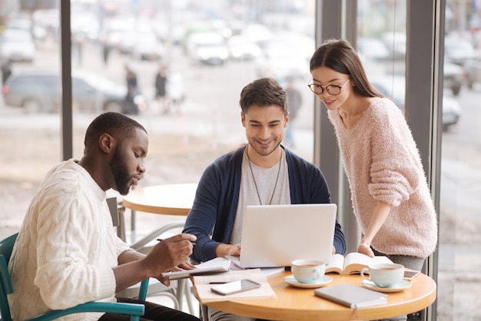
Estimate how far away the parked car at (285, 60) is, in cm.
661.3
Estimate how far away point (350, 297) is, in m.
3.456
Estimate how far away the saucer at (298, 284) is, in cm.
358.3
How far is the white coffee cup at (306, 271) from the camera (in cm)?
357.5
